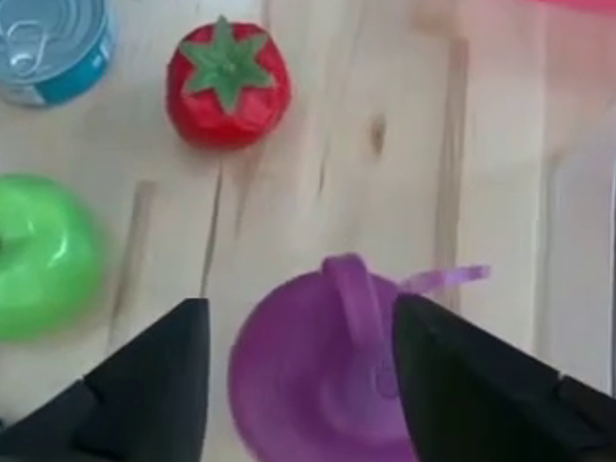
The camera's distance to the spot at x=254, y=238 comes out to 34 centimetres.
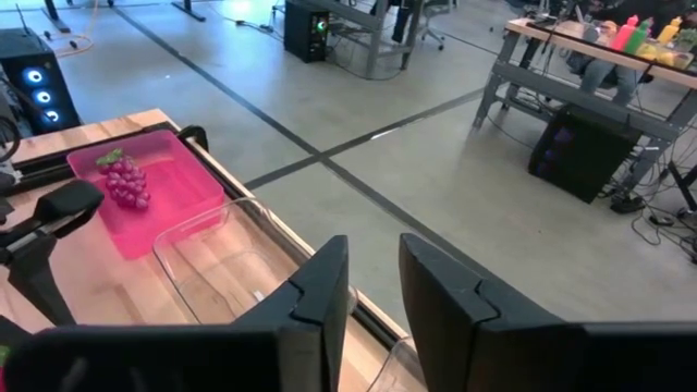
The camera's distance to the spot at x=572, y=167 comes out to 235 centimetres.
